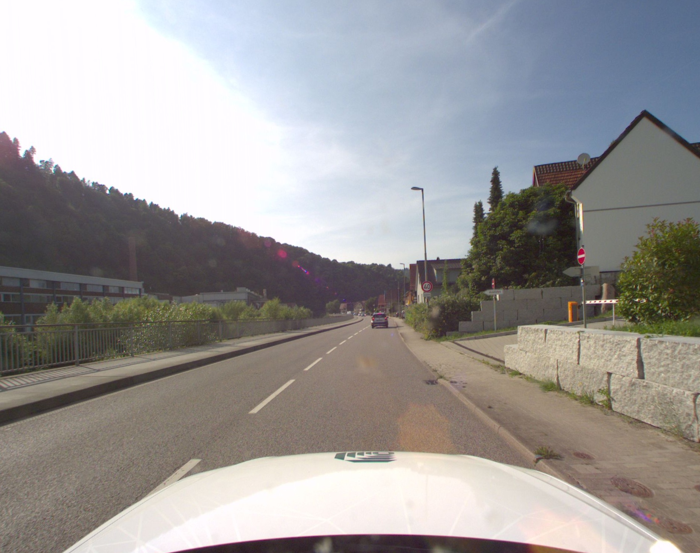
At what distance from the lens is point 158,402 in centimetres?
645

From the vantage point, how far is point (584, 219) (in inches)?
712

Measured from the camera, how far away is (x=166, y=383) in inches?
333

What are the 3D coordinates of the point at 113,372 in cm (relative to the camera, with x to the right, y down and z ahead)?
(-585, 238, 904)

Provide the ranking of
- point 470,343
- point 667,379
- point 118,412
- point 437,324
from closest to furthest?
point 667,379
point 118,412
point 470,343
point 437,324

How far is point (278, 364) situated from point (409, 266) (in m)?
67.0

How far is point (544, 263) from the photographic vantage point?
19.0m

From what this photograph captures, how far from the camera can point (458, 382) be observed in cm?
722

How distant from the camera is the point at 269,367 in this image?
1078cm

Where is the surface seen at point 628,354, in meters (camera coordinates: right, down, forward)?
(3.57, 0.98, 4.48)

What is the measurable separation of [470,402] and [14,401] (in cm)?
751

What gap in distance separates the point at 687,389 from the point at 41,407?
30.1 ft

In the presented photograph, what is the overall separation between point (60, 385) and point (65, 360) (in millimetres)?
3564

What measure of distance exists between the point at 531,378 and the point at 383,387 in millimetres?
2933

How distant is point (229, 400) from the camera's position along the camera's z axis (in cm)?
660

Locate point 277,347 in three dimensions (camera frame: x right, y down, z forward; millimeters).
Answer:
(-3550, 3527, 17923)

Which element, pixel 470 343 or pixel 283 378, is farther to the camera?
pixel 470 343

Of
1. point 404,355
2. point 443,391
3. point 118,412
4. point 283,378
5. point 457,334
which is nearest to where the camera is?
point 118,412

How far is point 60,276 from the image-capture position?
68124 mm

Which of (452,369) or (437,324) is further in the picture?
(437,324)

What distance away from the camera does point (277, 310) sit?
32.6 meters

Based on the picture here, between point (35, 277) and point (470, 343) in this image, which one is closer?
point (470, 343)

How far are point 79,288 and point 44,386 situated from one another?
79485 millimetres
